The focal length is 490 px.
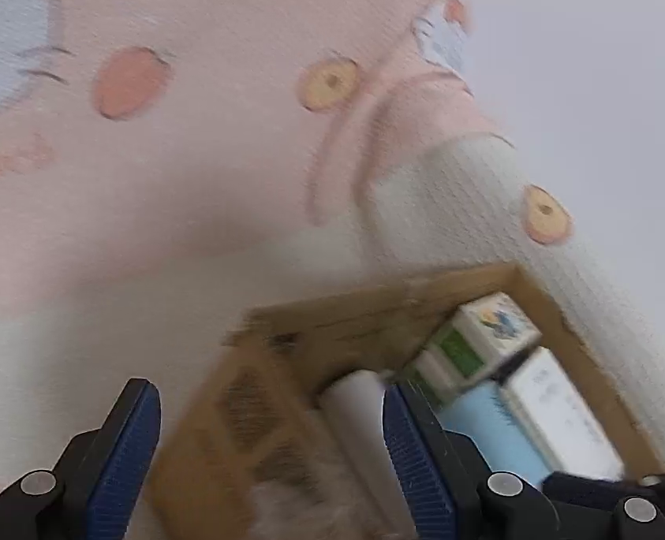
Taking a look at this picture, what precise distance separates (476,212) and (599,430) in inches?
8.81

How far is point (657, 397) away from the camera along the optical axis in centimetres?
33.6

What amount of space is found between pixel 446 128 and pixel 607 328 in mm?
236

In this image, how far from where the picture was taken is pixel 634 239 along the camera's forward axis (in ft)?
1.328

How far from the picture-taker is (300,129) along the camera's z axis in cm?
49.6

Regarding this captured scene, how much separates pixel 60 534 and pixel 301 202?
0.488m

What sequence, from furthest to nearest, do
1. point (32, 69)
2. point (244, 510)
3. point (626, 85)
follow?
point (626, 85) → point (32, 69) → point (244, 510)

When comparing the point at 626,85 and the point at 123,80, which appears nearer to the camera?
the point at 123,80

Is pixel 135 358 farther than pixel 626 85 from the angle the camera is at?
No

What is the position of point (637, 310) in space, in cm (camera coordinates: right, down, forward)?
(26.9, 3.6, 36.3)

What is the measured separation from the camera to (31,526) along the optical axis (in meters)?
0.059

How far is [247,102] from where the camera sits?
1.446 feet

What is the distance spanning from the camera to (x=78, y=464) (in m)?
0.077

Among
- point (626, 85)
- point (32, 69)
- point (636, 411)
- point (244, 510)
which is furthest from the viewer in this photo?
point (626, 85)

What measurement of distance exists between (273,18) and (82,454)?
1.378 feet

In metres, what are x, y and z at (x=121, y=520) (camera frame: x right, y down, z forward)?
(-0.039, 0.049, 0.077)

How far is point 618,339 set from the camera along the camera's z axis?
36.1 cm

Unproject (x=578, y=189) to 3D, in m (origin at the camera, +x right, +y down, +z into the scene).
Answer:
(0.250, -0.079, 0.440)

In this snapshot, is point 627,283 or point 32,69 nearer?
point 32,69

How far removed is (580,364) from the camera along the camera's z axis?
0.366 metres

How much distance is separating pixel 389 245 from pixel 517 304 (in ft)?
0.493

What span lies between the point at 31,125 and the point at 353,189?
33.3cm

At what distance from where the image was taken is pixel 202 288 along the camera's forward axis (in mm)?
446
